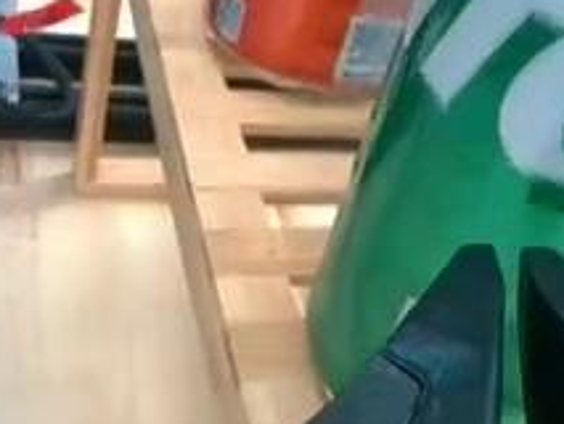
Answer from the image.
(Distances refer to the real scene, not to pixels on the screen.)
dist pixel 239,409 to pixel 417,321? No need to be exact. Approximately 9 centimeters.
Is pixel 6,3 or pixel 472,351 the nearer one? Pixel 472,351.
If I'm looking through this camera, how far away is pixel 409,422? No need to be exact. Approximately 6 centimeters.
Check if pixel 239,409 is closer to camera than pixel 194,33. Yes.
